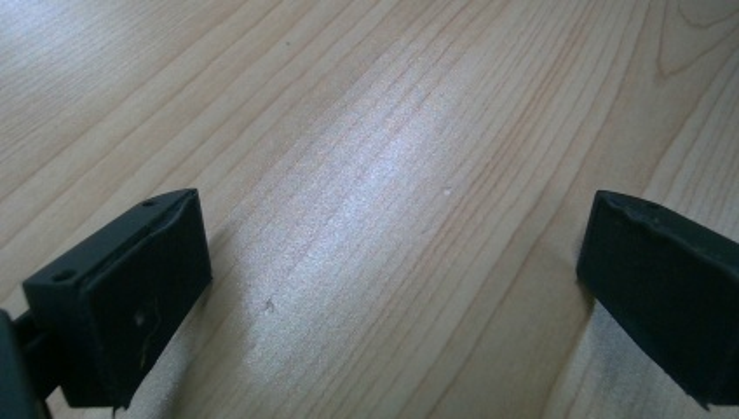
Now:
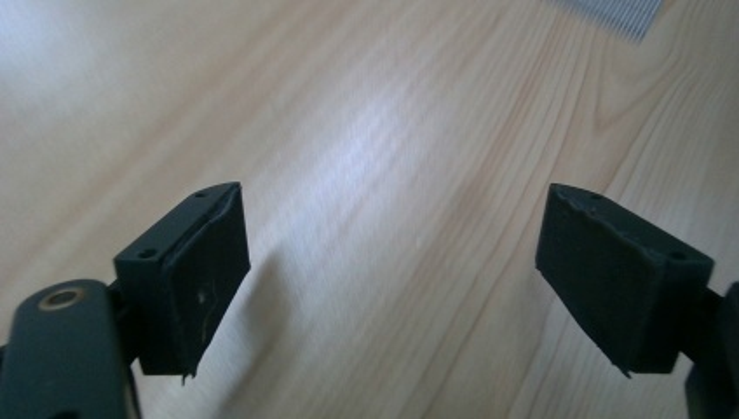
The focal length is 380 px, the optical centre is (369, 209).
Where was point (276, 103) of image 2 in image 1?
[287, 41]
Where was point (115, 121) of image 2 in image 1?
[111, 55]
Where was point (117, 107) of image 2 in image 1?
[114, 40]
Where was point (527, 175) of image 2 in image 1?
[574, 125]
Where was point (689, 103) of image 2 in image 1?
out of view
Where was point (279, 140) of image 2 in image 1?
[289, 79]
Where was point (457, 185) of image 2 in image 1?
[491, 134]
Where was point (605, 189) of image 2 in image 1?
[669, 144]
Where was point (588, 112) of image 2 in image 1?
[648, 59]
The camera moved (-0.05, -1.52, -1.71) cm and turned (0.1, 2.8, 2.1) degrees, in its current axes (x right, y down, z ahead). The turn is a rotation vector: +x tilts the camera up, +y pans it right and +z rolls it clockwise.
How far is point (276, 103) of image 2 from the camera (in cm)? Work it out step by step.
In image 1: (287, 41)
Lens distortion: small
Corrected for the turn = (287, 41) rotated by (-0.1, -2.8, -2.1) degrees = (261, 43)
Shift in y = 43 - 103 = -60 px
Pixels from centre = 43 - 209 = -166 px
Depth = (focal length * move down - pixels from centre * move ahead) / shift = (380 * (-1.52) - (-166) * (-1.71)) / (-60) = (-577.6 - 283.86) / (-60) = -861.46 / (-60) = 14.4 cm
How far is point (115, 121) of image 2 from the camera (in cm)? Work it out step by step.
In image 1: (111, 55)
Lens distortion: small
Corrected for the turn = (111, 55) rotated by (-0.1, -2.8, -2.1) degrees = (77, 60)
Shift in y = 60 - 121 = -61 px
Pixels from centre = 60 - 209 = -149 px
Depth = (focal length * move down - pixels from centre * move ahead) / shift = (380 * (-1.52) - (-149) * (-1.71)) / (-61) = (-577.6 - 254.79) / (-61) = -832.39 / (-61) = 13.6 cm
